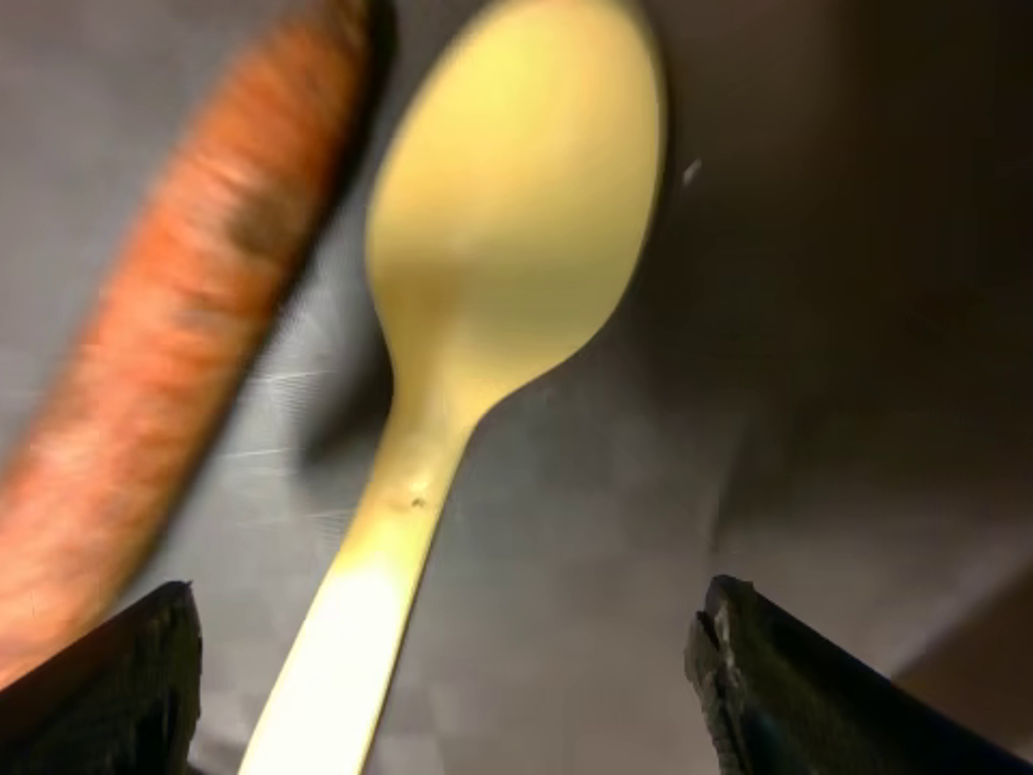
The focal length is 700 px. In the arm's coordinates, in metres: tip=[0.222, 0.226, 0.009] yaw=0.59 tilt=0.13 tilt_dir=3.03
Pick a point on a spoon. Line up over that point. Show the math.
Spoon: pixel (517, 184)
Where the gripper would land: (449, 554)
Error right in the picture ≈ 0.009 m
Error up in the picture ≈ 0.059 m
Picture right, in the arm's axes = (cos(yaw), sin(yaw)) = (cos(0.59), sin(0.59)) = (0.831, 0.556)
Picture up, in the arm's axes = (-sin(yaw), cos(yaw)) = (-0.556, 0.831)
Move = error right * picture right + error up * picture up = 0.009 * (0.831, 0.556) + 0.059 * (-0.556, 0.831) = (-0.025, 0.054) m
Goal = tip + move = (0.222, 0.226) + (-0.025, 0.054) = (0.197, 0.280) m
Distance to move = sqrt((-0.025)^2 + 0.054^2) = 0.060 m
Already lined up (within 0.02 m)? 0.060 >= 0.02, so no
